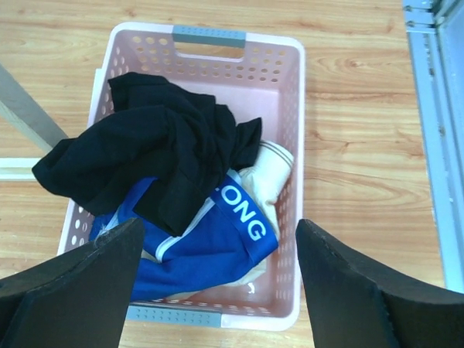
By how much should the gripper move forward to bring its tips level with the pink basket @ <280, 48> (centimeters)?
approximately 26.5 cm
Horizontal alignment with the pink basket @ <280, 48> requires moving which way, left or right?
right
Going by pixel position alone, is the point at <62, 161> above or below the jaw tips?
above
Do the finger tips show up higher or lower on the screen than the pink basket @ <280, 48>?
lower
